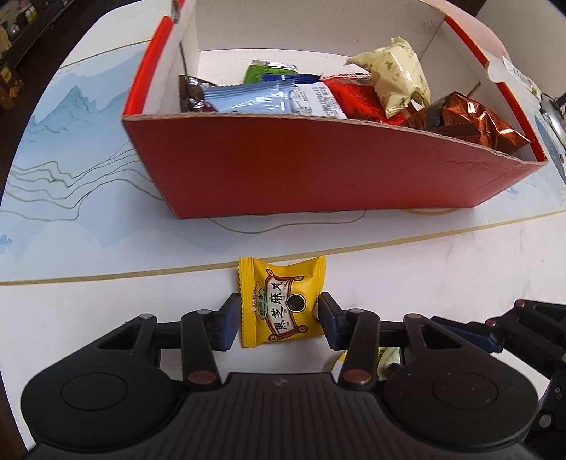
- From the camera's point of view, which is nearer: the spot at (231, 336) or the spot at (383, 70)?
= spot at (231, 336)
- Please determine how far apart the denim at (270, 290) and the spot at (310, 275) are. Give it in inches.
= no denim in view
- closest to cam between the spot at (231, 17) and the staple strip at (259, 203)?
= staple strip not found
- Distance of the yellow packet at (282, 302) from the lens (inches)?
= 5.6
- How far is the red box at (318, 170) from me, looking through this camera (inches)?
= 5.0
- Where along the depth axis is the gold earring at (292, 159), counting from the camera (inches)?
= no gold earring visible
